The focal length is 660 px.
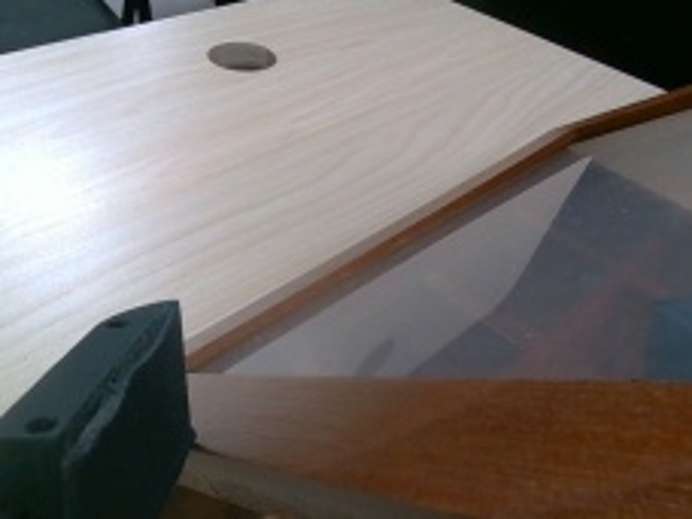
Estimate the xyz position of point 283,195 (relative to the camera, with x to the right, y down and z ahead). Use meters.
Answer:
(-0.033, -0.034, 0.358)

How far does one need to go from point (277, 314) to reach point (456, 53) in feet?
1.23

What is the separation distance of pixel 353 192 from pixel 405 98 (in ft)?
0.42

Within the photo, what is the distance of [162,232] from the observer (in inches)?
12.70

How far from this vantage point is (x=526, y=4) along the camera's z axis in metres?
1.02

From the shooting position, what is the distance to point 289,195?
0.36m

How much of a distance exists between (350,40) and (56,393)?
49.4 cm

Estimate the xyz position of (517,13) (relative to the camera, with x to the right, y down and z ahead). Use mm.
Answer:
(265, -377, 1034)

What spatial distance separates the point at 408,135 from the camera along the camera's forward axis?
42.5cm

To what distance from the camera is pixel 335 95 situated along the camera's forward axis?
0.46 m

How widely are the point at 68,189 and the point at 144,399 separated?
290 millimetres

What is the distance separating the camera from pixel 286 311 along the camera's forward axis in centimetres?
23.3

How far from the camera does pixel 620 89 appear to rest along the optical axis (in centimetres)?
52.5

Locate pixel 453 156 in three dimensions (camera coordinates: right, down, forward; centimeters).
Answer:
(6.7, -6.3, 41.2)

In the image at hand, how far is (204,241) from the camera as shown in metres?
0.32

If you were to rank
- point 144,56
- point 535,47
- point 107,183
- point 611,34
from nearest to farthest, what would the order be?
point 107,183 < point 144,56 < point 535,47 < point 611,34

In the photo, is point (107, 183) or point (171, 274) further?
point (107, 183)

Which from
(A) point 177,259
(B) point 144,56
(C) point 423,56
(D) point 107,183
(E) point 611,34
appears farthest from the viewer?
(E) point 611,34

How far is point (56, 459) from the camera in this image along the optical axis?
0.07 metres

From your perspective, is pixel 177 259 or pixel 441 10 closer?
pixel 177 259

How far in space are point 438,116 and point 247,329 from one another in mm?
272

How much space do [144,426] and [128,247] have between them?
0.805ft

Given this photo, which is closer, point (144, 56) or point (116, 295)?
point (116, 295)
